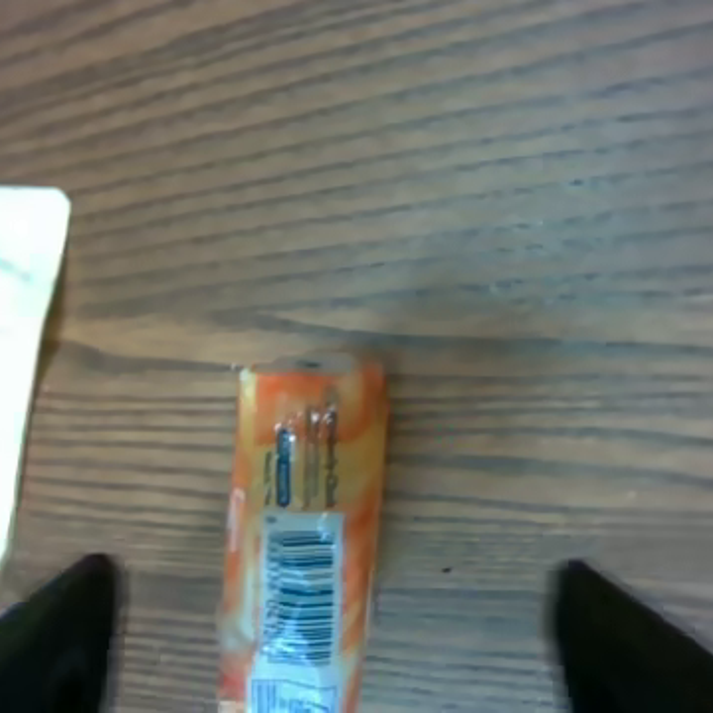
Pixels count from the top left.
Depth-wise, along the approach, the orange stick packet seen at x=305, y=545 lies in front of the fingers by 0.8 inches.
